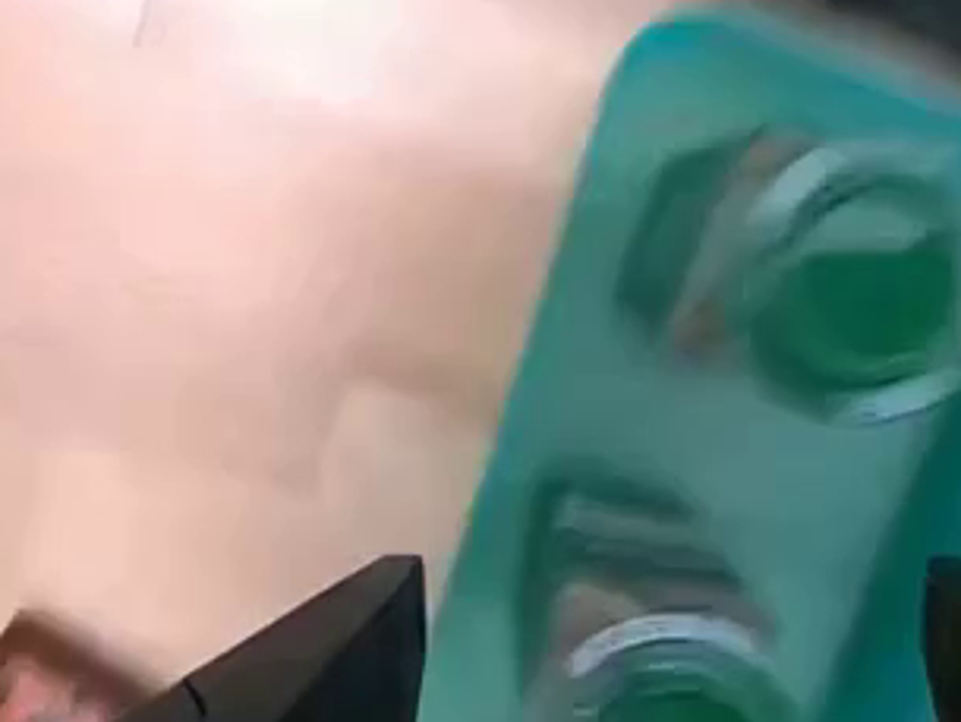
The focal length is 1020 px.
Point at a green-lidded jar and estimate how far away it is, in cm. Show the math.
Pixel: (660, 714)
Endpoints: (530, 682), (773, 682)
Apparent size = 773 − 530 = 243 px
True size ≈ 4.1 cm
Depth = focal length × true size / apparent size = 1020 × 4.1 / 243 = 17.2 cm
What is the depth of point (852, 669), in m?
0.280
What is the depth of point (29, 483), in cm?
25.4
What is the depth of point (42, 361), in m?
0.248
